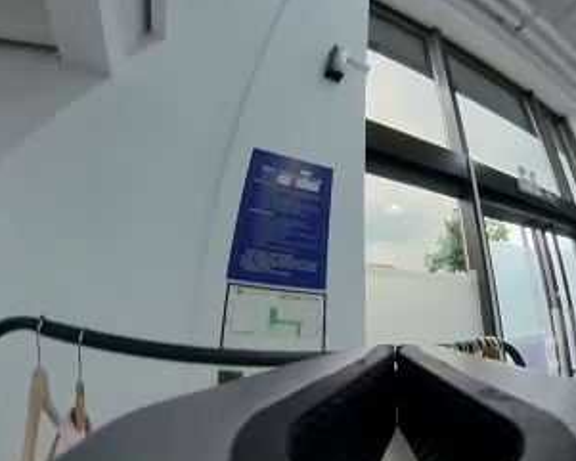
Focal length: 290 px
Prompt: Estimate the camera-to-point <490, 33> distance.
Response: roughly 2.30 m

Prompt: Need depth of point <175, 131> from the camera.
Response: roughly 0.99 m

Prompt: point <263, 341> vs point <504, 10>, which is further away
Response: point <504, 10>

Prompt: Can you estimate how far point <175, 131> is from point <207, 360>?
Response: roughly 0.82 m

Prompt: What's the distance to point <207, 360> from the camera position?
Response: roughly 0.41 m

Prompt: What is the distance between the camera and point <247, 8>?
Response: roughly 1.30 m

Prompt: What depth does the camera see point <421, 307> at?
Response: roughly 1.37 m

